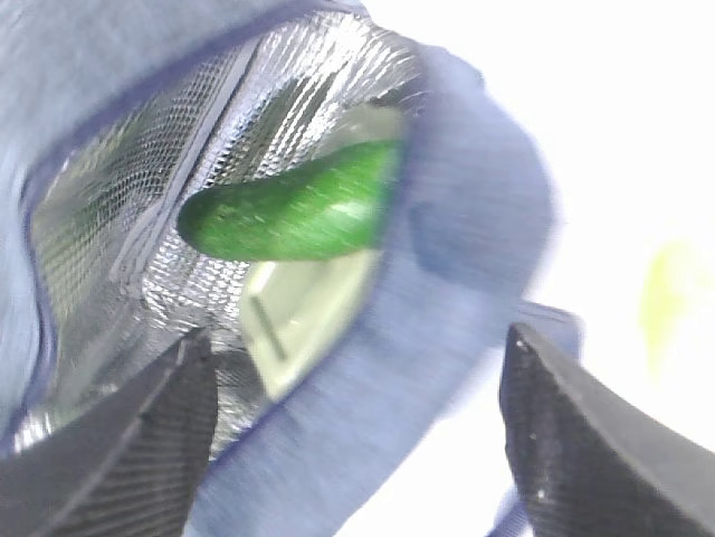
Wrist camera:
Along the camera's viewing axis, the point at (x=492, y=410) is two hundred fifty-six millimetres out.
The camera's distance to the point at (x=455, y=477) comes out to two hundred sixty-five millimetres.
A string stretched from the point at (x=657, y=484) to the point at (x=598, y=406) would measure twenty-one millimetres.
The distance of the point at (x=479, y=444) from the point at (x=492, y=410) is about eighteen millimetres.
The camera sees the point at (x=657, y=484) at a depth of sixty-five millimetres.
Measured point to point, the point at (x=642, y=153) and the point at (x=434, y=483) are one hundred eighty-one millimetres apart.
Comparing the point at (x=434, y=483) and the point at (x=642, y=153), the more distant object is the point at (x=434, y=483).
